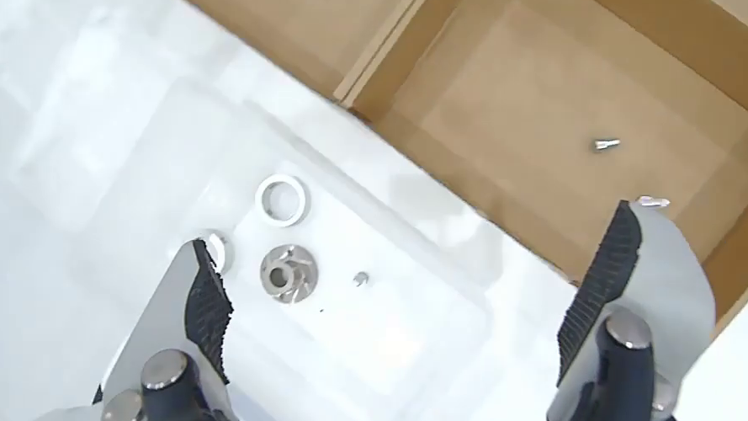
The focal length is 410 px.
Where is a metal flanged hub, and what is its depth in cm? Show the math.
Location: (289, 272)
Edges: (289, 244), (289, 303)
Size in the image = 303 − 244 = 59 px
Real size ≈ 5.5 cm
Depth = focal length × real size ÷ size in the image = 410 × 5.5 ÷ 59 = 38.2 cm
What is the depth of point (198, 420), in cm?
7.0
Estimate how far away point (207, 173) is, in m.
0.40
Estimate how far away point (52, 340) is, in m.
1.22
